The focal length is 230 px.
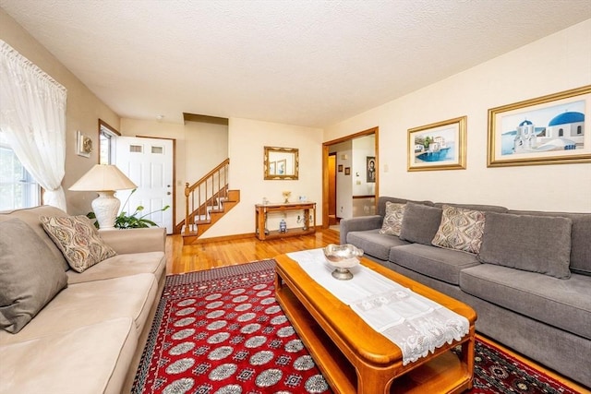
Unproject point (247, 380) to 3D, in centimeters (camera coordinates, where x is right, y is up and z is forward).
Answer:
(-26, -99, 122)

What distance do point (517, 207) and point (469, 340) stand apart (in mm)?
1824

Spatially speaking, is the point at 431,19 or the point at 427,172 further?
the point at 427,172

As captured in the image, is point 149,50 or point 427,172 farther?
point 427,172

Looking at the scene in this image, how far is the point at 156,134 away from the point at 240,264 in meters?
3.57

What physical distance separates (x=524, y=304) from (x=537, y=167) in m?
1.44

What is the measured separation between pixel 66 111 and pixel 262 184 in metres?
2.96

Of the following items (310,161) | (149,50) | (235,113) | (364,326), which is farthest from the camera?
(310,161)

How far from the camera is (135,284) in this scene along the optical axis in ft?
4.58

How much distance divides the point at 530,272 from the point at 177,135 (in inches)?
223

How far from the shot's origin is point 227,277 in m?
2.56

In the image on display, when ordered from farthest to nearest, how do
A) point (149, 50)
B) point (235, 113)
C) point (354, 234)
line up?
point (235, 113) > point (354, 234) > point (149, 50)

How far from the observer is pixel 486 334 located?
155cm

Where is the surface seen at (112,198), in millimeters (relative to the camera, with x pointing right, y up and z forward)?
(-1991, -20, 2453)

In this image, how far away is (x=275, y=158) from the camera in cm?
480

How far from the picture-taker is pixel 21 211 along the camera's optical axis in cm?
150

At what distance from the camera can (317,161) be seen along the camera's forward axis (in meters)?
5.29

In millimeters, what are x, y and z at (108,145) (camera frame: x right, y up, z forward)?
(-3431, 949, 4145)

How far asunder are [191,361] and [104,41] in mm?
2722

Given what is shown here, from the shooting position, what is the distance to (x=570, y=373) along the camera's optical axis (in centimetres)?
120

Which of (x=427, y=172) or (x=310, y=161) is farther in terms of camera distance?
(x=310, y=161)

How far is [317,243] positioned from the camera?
163 inches

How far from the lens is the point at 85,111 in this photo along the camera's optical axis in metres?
2.96
